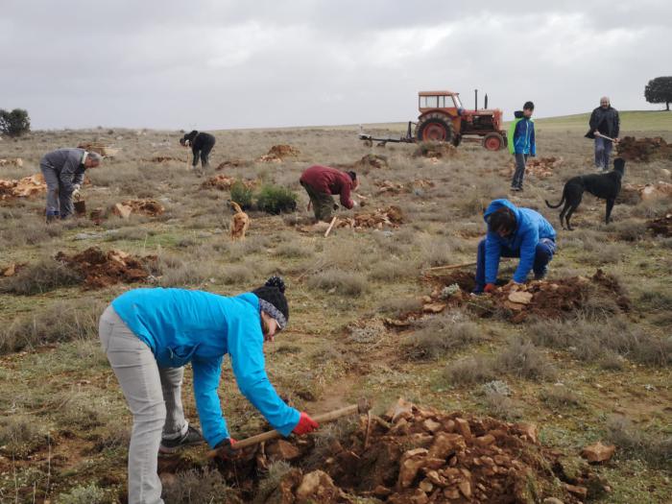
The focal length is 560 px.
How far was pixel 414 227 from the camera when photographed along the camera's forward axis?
10.3 meters

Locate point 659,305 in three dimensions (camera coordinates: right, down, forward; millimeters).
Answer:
(3403, 566, 5859)

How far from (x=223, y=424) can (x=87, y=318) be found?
296cm

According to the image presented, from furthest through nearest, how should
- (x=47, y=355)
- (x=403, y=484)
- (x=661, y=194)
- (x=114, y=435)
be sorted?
(x=661, y=194) > (x=47, y=355) > (x=114, y=435) > (x=403, y=484)

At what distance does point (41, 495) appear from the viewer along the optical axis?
3133 mm

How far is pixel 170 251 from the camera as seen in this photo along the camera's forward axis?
8875 millimetres

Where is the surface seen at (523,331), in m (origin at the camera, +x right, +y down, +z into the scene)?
(1.80, 0.76, 5.33)

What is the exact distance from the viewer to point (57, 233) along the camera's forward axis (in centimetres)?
989

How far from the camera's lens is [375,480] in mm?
2816

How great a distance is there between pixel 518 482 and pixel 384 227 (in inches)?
311

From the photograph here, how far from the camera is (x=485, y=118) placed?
23594 mm

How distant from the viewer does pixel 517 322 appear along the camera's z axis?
18.1ft

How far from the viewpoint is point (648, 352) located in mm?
4633

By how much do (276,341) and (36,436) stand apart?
2231 mm

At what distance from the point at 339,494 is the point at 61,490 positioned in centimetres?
173

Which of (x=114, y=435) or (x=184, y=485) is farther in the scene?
(x=114, y=435)

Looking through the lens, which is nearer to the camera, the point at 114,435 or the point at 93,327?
the point at 114,435

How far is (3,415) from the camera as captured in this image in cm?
399

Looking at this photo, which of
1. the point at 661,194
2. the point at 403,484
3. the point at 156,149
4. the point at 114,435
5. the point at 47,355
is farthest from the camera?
the point at 156,149

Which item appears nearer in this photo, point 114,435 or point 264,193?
point 114,435

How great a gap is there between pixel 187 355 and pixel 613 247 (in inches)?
276

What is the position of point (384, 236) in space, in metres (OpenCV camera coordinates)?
(0.82, -0.26, 9.42)

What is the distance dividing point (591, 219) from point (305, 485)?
973cm
